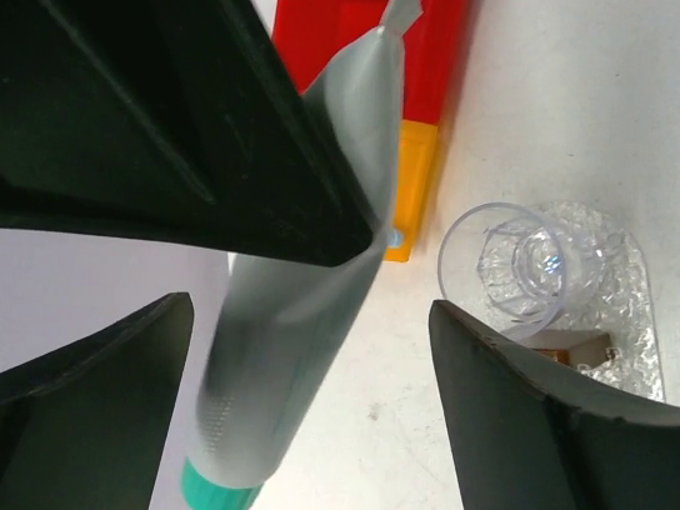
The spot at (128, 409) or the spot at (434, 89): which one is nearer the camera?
spot at (128, 409)
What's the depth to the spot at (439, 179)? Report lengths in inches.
17.2
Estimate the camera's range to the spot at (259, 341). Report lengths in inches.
4.6
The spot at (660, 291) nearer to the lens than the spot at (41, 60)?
Nope
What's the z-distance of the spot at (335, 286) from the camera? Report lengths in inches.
4.5
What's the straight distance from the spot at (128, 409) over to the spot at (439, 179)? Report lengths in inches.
14.7
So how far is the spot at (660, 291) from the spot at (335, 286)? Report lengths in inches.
11.5
